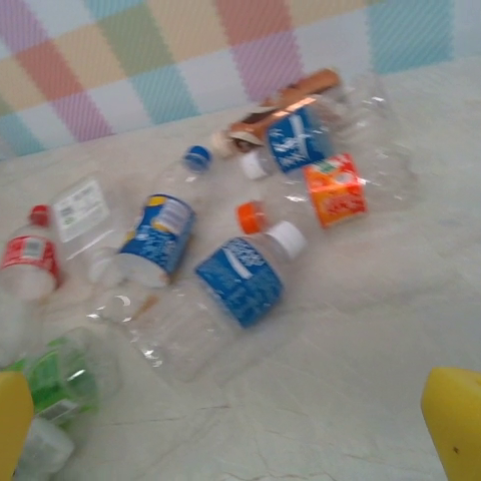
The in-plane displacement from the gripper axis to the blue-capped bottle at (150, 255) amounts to 6.6 centimeters left and 9.9 centimeters down.
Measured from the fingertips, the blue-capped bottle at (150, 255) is 28.0 centimeters away.
